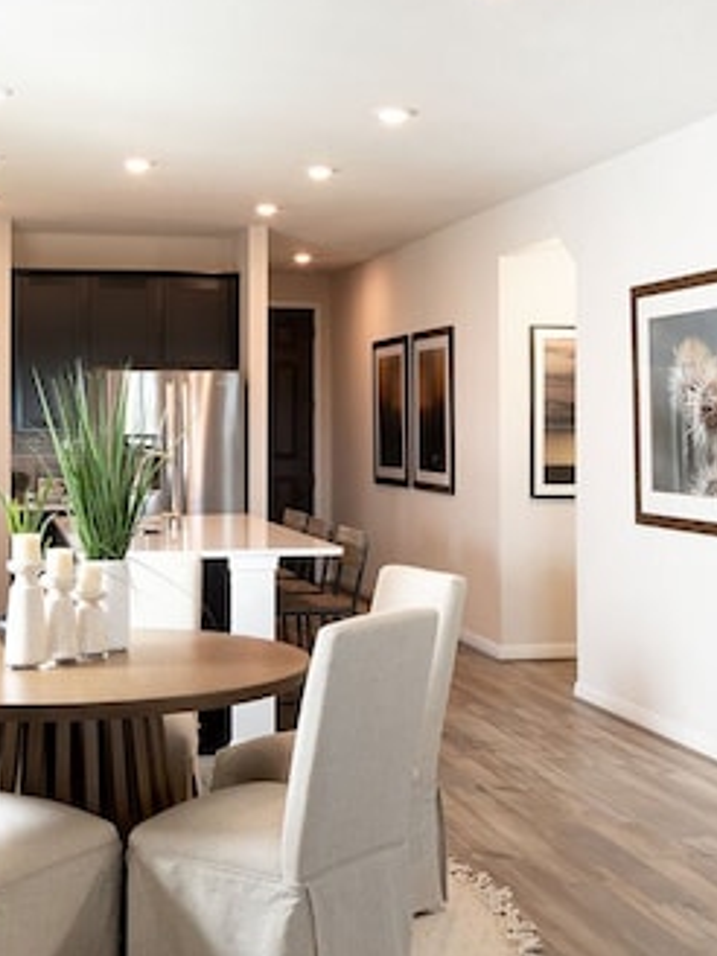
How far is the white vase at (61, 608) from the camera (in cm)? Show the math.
Endpoints: (61, 553), (63, 663)
Physical size ≈ 28.5 cm
Apparent size = √((63 - 61)² + (663 - 553)²) = 110 px
Focal length ≈ 1400 px
Distance from the camera = focal length × physical size / apparent size = 1400 × 28.5 / 110 = 362.7 cm
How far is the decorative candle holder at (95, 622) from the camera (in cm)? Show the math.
Endpoints: (92, 575), (94, 659)
Physical size ≈ 22.2 cm
Apparent size = √((94 - 92)² + (659 - 575)²) = 84 px
Distance from the camera = focal length × physical size / apparent size = 1400 × 22.2 / 84 = 370.0 cm
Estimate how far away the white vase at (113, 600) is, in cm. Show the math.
Endpoints: (111, 559), (122, 652)
Physical size ≈ 25.3 cm
Apparent size = √((122 - 111)² + (652 - 559)²) = 94 px
Distance from the camera = focal length × physical size / apparent size = 1400 × 25.3 / 94 = 376.8 cm
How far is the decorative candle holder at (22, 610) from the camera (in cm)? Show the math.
Endpoints: (25, 565), (25, 669)
Physical size ≈ 26.5 cm
Apparent size = 669 - 565 = 104 px
Distance from the camera = focal length × physical size / apparent size = 1400 × 26.5 / 104 = 356.7 cm
